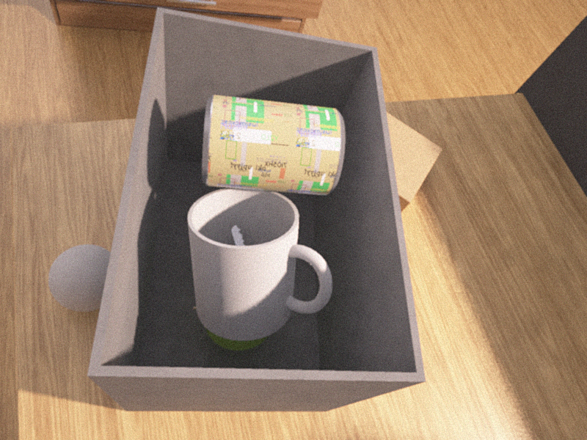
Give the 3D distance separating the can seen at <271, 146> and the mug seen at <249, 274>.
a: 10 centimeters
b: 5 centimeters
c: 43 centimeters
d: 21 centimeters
a: 10 centimeters

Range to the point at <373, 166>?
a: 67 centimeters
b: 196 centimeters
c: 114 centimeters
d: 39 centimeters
d: 39 centimeters

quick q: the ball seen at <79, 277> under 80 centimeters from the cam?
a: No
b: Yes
b: Yes

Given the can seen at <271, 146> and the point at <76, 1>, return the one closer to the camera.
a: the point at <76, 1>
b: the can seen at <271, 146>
b: the can seen at <271, 146>

